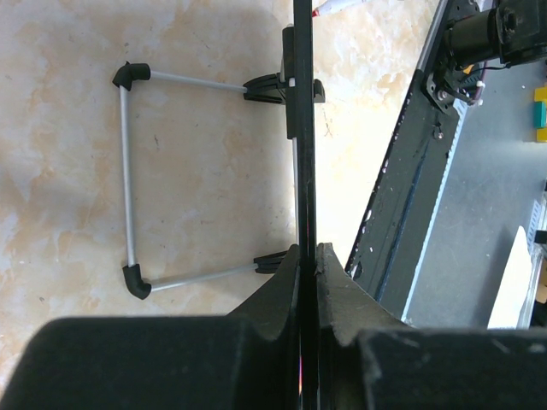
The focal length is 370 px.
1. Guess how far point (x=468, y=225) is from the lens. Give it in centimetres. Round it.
roughly 54 cm
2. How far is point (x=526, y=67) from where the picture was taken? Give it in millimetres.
roughly 665 mm
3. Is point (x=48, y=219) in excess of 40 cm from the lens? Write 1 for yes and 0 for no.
0
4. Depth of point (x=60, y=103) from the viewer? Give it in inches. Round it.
roughly 9 in
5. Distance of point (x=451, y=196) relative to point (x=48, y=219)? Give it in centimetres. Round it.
roughly 48 cm
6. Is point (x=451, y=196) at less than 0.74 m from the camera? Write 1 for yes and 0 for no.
1
